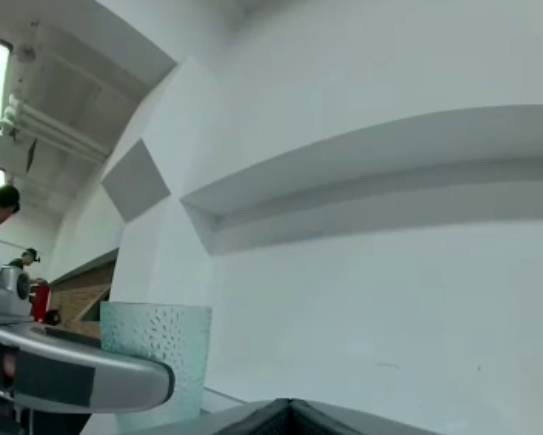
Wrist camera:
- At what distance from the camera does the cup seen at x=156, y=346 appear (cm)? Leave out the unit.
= 12.0
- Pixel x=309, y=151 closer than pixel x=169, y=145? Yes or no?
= Yes.
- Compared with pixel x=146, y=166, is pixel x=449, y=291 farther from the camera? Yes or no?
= No.
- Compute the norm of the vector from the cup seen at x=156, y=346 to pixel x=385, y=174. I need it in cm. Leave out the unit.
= 57.5
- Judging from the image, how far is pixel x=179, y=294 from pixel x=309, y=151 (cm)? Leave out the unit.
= 54.5
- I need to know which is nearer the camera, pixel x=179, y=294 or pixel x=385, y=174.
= pixel x=385, y=174
